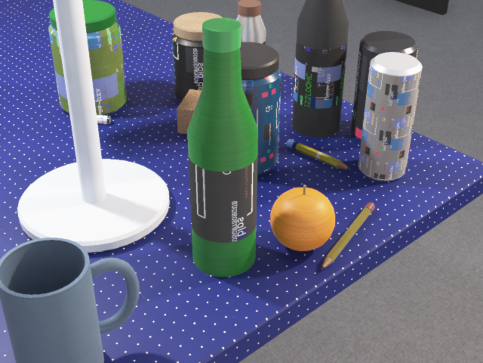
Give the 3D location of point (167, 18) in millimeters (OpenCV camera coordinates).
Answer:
(-325, -718, 3104)

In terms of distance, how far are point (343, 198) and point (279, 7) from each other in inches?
102.77

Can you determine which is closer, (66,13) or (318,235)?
(66,13)

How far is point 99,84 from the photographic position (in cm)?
87.4

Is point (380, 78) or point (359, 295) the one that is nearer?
point (380, 78)

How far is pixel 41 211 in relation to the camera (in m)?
0.708

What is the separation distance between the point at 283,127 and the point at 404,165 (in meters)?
0.173

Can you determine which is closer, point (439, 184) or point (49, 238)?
point (49, 238)

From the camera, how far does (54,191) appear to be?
73.7cm

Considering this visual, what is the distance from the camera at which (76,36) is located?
62.2cm

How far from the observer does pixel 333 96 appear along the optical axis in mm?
836

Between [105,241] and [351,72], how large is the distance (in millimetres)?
2102

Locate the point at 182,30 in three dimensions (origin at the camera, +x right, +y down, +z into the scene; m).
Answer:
(-0.074, -0.188, 0.877)

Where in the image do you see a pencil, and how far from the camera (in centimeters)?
[316, 154], 81.4 centimeters

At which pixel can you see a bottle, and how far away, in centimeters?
(223, 159), 57.7 centimeters

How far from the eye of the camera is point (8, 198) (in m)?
0.751

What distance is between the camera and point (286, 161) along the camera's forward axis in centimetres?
81.6

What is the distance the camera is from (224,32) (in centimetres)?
53.3

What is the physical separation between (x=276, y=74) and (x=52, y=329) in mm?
368
